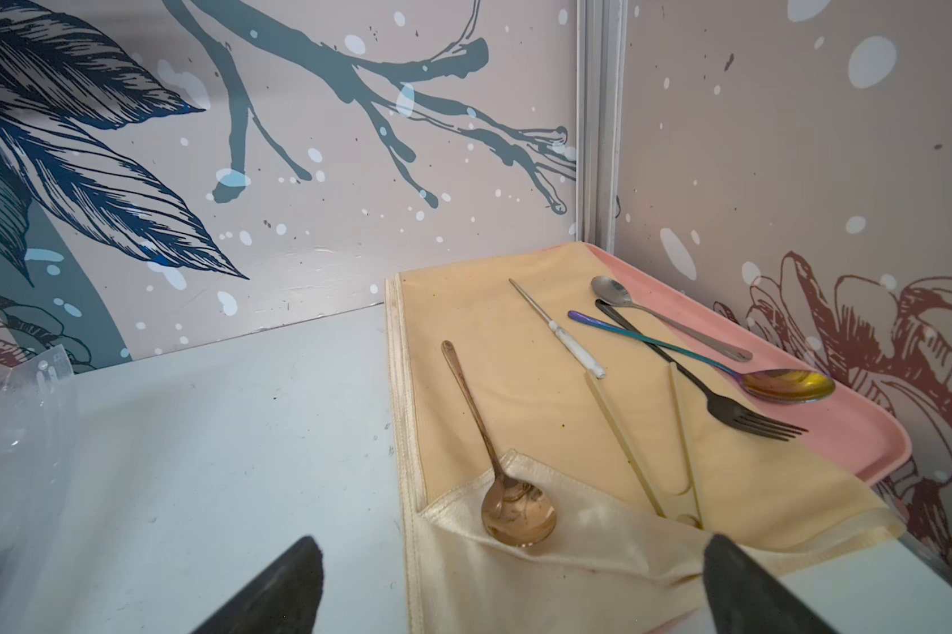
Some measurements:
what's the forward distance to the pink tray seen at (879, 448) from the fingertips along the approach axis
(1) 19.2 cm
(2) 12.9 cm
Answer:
(2) 12.9 cm
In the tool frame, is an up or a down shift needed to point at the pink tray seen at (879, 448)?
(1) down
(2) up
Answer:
(1) down
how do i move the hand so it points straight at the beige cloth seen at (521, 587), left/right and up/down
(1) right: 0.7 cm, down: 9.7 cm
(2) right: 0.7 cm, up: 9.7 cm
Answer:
(1) right: 0.7 cm, down: 9.7 cm
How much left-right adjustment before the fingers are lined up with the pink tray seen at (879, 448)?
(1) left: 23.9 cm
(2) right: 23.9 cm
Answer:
(2) right: 23.9 cm
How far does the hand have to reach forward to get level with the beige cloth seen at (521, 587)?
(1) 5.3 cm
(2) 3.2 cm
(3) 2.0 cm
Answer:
(1) 5.3 cm
